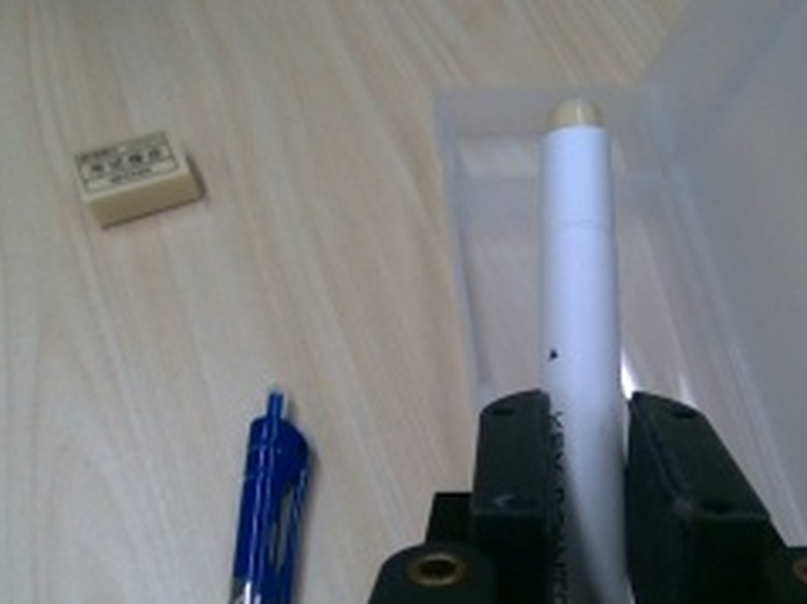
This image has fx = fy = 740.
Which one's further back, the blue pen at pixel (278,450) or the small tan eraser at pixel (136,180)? the small tan eraser
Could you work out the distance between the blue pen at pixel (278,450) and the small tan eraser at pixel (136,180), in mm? 103 mm
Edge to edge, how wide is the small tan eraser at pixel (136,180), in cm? 3 cm
